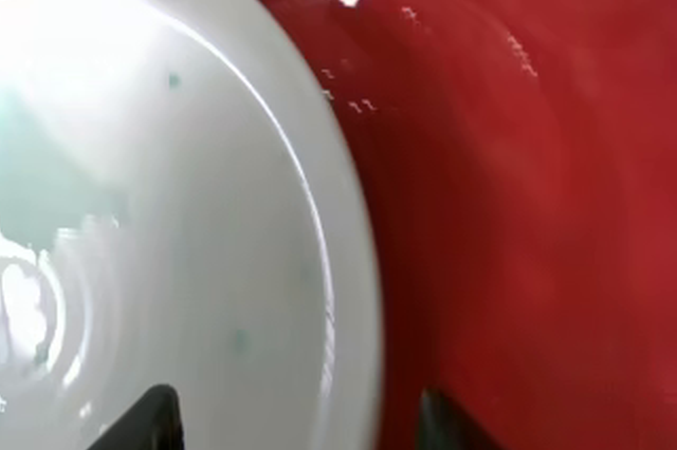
Do you know how far the fingertips are from the plate at (24, 218) (mm)?
=> Around 85 millimetres
